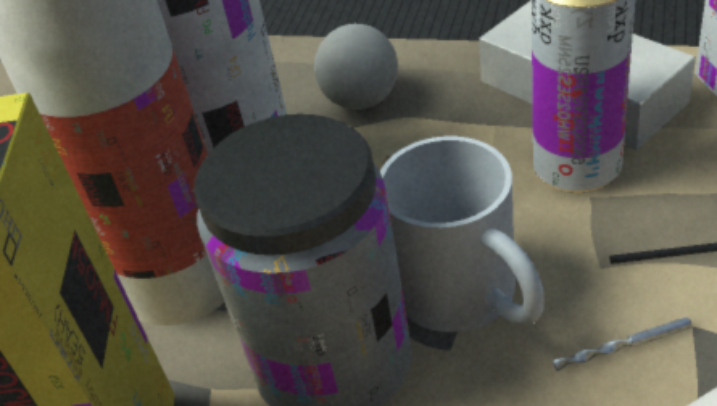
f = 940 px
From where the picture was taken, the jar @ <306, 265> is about 38 centimetres away.
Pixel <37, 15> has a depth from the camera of 40 centimetres.
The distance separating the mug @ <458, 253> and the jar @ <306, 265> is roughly 10 centimetres.
